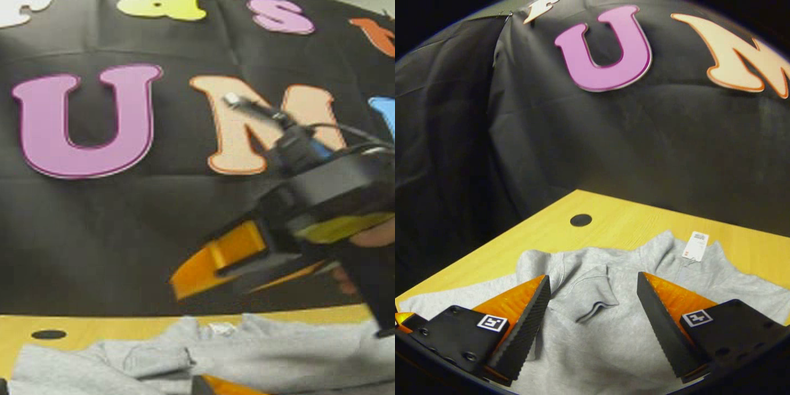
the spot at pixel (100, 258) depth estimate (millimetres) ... 631
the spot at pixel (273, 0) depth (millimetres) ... 891
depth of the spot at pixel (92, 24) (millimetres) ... 724
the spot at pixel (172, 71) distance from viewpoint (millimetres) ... 733
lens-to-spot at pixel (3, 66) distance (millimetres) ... 661
